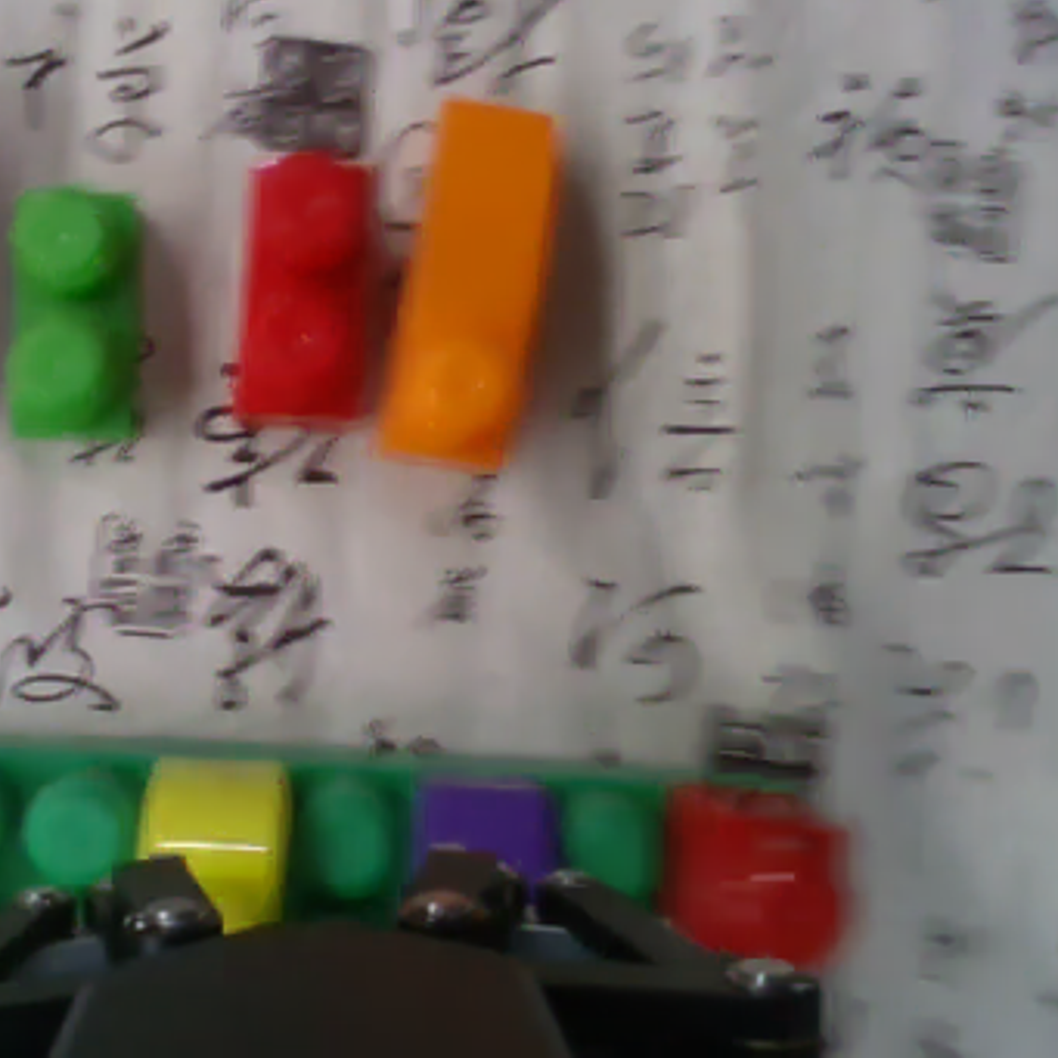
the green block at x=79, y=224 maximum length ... 60 mm.
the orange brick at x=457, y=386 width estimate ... 34 mm.
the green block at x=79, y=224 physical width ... 32 mm.
